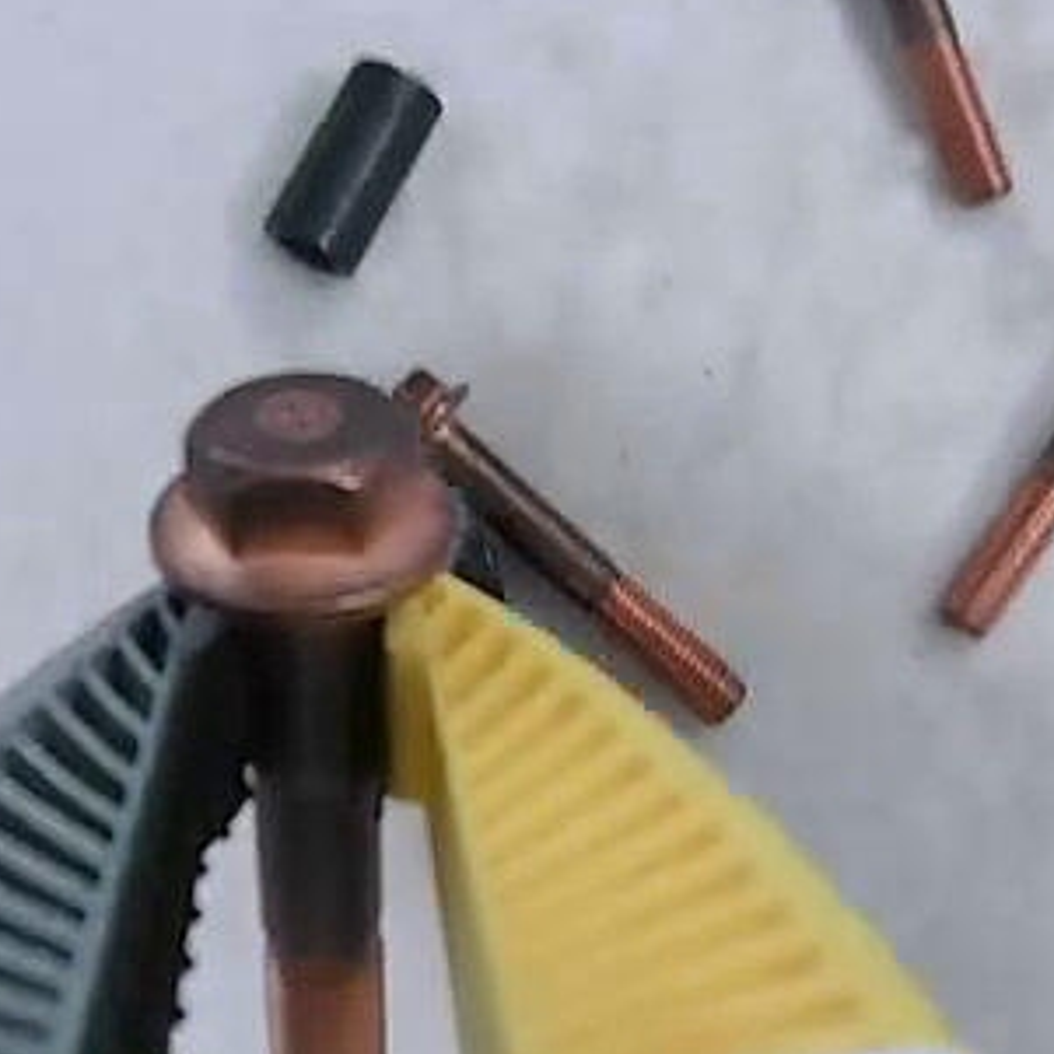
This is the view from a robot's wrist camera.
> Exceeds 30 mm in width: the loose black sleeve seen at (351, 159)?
No.
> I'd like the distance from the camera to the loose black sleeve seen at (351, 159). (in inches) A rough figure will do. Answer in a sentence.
The distance from the camera to the loose black sleeve seen at (351, 159) is 11 in.
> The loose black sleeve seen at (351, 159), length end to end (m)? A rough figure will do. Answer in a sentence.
The longest measurement of the loose black sleeve seen at (351, 159) is around 0.04 m.
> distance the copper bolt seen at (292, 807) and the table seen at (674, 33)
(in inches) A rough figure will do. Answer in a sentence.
The 3D distance between the copper bolt seen at (292, 807) and the table seen at (674, 33) comes to 8 in.
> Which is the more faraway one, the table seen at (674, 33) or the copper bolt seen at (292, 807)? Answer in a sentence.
Looking at the table seen at (674, 33) and the copper bolt seen at (292, 807), the one further back is the table.
